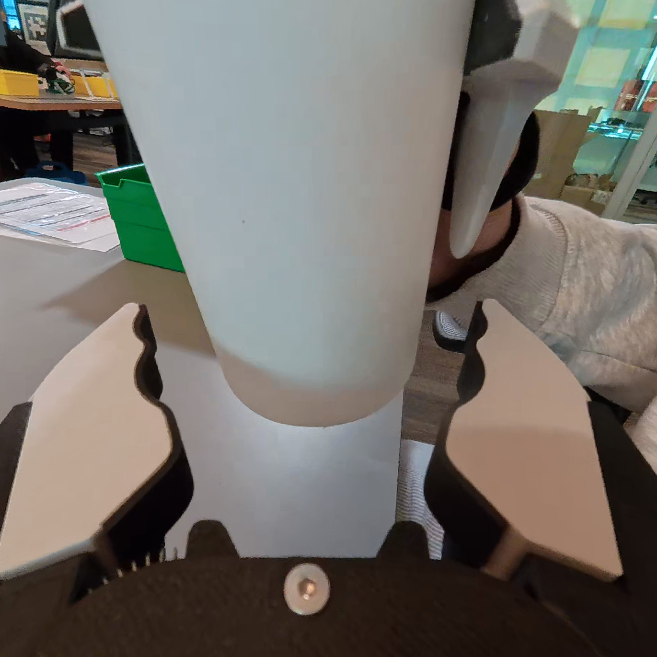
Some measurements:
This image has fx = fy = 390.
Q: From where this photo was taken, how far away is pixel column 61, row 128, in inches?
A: About 81.5 in.
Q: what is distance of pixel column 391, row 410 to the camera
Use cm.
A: Estimated at 30.6 cm.
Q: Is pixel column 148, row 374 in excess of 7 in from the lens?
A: no
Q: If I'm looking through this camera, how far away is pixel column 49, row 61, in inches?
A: 98.5 in from the camera.
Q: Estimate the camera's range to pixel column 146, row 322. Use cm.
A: Close to 11.5 cm.
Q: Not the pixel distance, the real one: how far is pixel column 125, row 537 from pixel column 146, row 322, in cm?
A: Roughly 6.8 cm.
